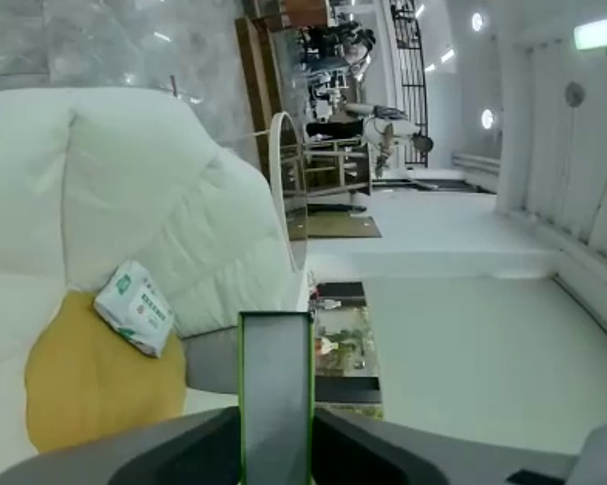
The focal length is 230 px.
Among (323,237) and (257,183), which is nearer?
(257,183)

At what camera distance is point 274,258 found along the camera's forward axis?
0.624 m

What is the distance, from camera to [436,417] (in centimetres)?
74.1

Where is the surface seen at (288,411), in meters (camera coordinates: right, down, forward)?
(-0.005, 0.070, 0.081)

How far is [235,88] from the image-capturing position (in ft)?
4.685

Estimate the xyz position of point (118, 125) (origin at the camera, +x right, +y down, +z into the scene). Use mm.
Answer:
(-224, -160, 238)

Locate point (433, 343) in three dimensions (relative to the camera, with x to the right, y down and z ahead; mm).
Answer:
(759, 543, 1173)

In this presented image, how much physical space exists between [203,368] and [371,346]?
0.948 meters

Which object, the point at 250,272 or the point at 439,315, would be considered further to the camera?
the point at 439,315

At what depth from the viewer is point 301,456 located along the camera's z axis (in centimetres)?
7.3

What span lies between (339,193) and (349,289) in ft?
4.765

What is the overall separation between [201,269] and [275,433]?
471 millimetres

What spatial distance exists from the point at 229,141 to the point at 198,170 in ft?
3.587

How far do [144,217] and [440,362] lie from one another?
1.380 meters

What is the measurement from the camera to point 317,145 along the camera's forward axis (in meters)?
3.008

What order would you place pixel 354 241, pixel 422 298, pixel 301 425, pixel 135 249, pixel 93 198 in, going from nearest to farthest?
1. pixel 301 425
2. pixel 93 198
3. pixel 135 249
4. pixel 422 298
5. pixel 354 241

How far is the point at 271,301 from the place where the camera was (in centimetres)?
64.6

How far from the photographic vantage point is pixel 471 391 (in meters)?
0.845

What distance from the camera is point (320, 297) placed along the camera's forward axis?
171.2 centimetres

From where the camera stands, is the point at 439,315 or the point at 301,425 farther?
the point at 439,315

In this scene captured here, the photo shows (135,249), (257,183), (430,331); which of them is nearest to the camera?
(135,249)

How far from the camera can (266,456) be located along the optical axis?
0.072 meters

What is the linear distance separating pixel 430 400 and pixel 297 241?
96.8cm
